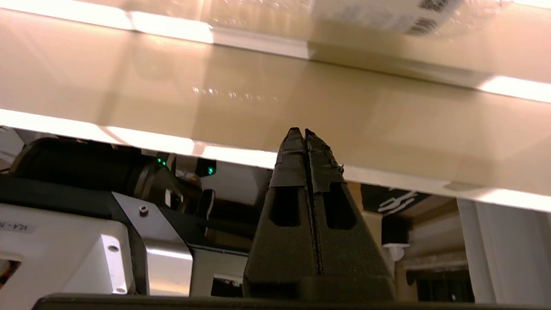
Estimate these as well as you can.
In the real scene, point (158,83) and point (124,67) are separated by 25 mm, point to point.
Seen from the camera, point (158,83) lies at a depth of 181 mm.
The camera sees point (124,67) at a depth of 181 mm.
